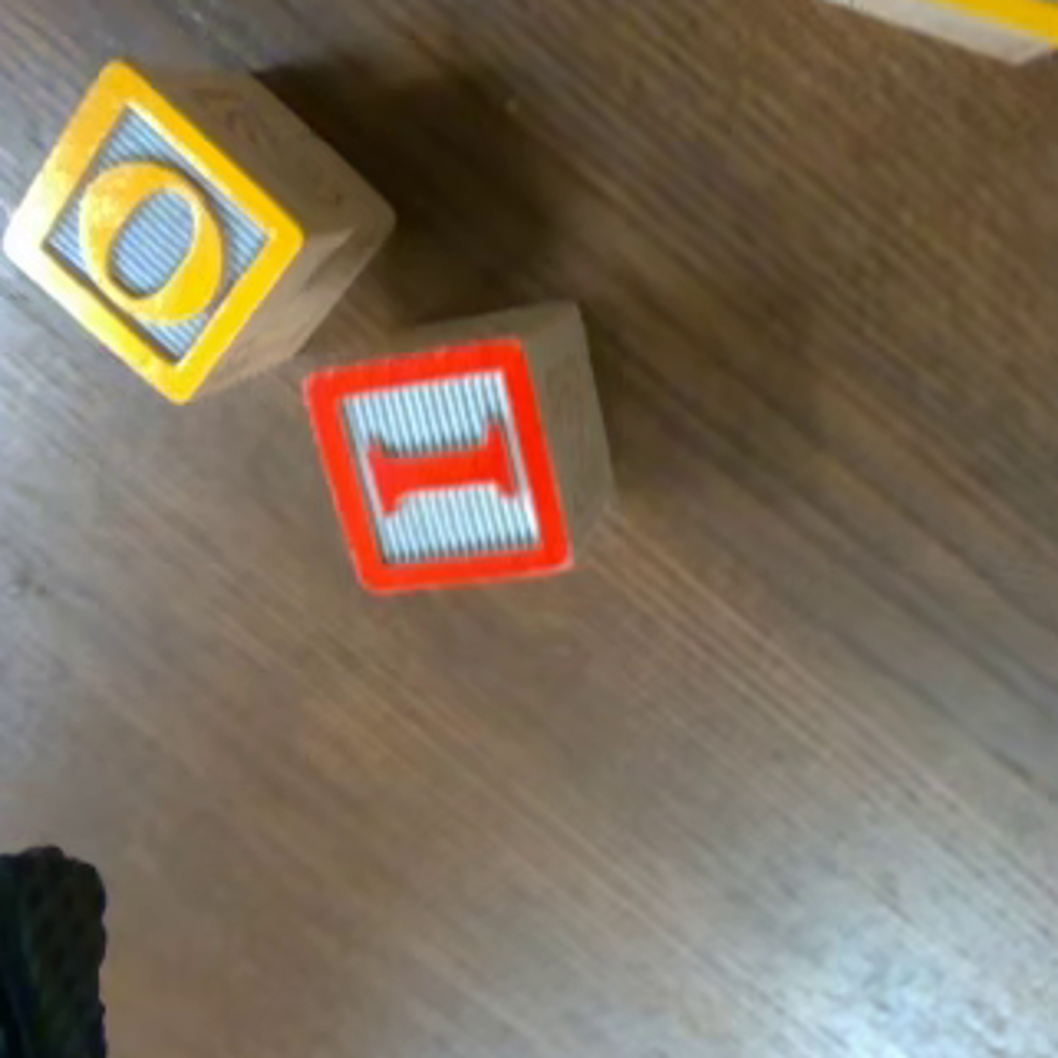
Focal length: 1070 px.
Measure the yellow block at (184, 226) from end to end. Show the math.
Physical size ≈ 4.0 cm
Edges: (92, 333), (287, 110)
Apparent size = √((287 − 92)² + (333 − 110)²) = 296 px
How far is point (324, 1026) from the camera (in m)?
0.21
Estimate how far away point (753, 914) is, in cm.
18.4
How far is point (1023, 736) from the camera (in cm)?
16.4
